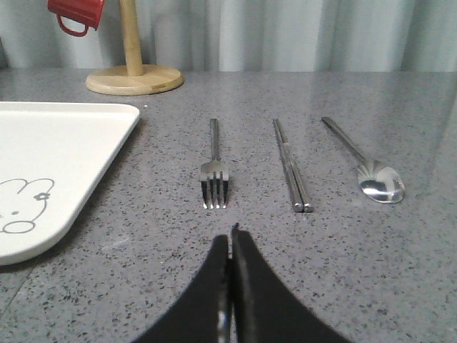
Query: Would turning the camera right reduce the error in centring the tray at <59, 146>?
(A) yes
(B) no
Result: B
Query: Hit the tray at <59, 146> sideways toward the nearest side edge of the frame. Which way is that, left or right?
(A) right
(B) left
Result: B
